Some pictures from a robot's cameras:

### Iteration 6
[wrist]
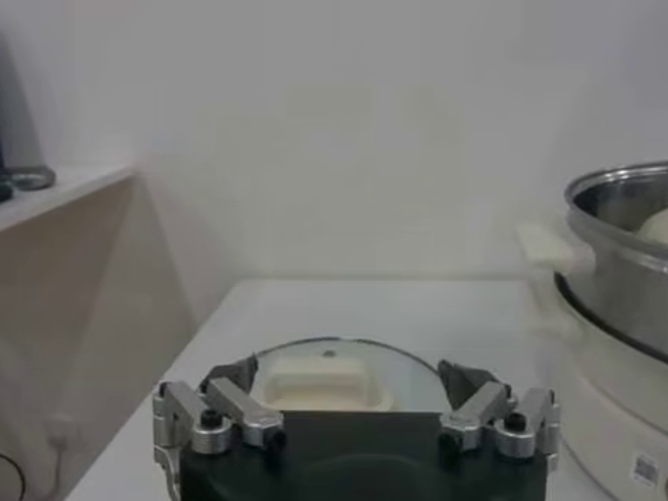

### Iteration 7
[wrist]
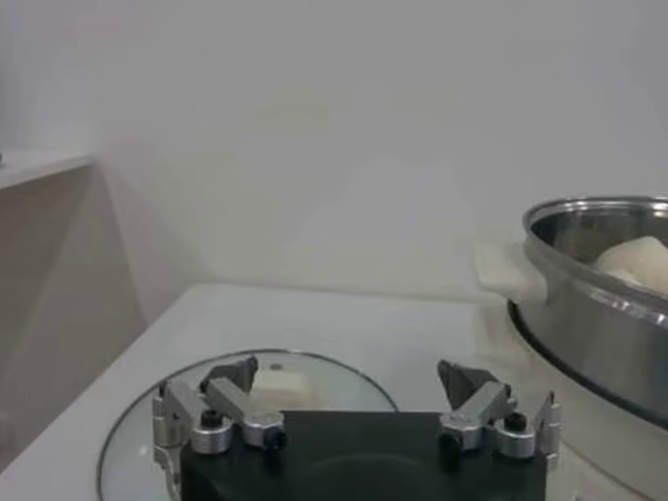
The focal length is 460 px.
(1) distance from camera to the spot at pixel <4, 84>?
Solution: approximately 0.721 meters
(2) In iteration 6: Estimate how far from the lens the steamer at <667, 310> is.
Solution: approximately 0.267 meters
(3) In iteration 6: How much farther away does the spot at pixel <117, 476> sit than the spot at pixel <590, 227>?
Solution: approximately 0.117 meters
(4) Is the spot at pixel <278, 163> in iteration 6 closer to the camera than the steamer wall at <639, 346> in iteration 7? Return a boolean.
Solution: false
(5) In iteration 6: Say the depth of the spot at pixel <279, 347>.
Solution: approximately 0.586 meters
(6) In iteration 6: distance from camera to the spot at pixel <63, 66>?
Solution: approximately 0.735 meters
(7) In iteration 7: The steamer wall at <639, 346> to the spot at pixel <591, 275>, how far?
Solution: approximately 0.044 meters
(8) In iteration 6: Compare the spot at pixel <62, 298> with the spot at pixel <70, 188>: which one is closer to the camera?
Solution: the spot at pixel <70, 188>
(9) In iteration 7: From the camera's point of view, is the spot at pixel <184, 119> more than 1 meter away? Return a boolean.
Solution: false
